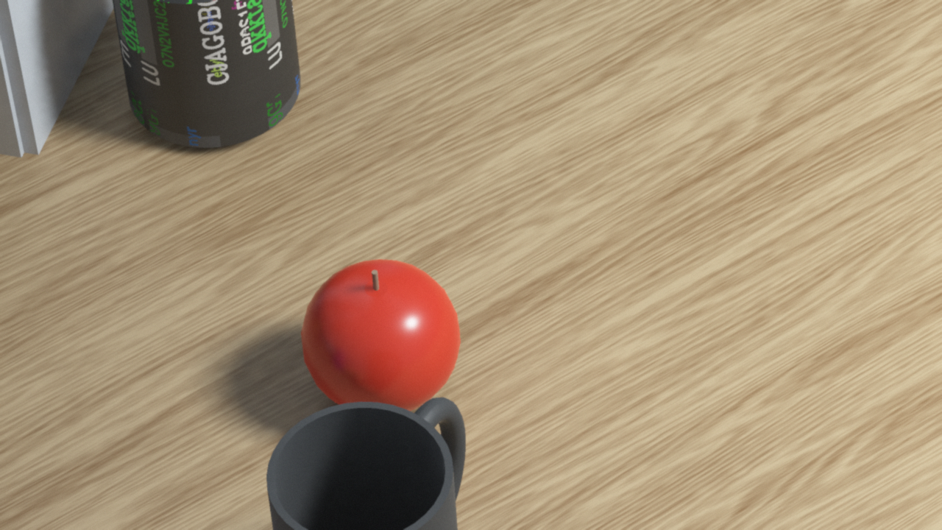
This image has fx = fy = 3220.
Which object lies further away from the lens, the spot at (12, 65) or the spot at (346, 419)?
The spot at (12, 65) is the farther one.
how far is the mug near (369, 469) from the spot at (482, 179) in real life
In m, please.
My estimate is 0.24 metres.
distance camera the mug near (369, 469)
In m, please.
1.27 metres or so.
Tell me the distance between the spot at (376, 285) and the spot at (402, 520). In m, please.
roughly 0.11 metres
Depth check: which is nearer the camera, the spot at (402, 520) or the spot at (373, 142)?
The spot at (402, 520) is in front.
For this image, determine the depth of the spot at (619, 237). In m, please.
1.45 metres from the camera.
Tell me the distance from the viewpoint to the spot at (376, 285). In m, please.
Roughly 1.35 metres from the viewpoint.
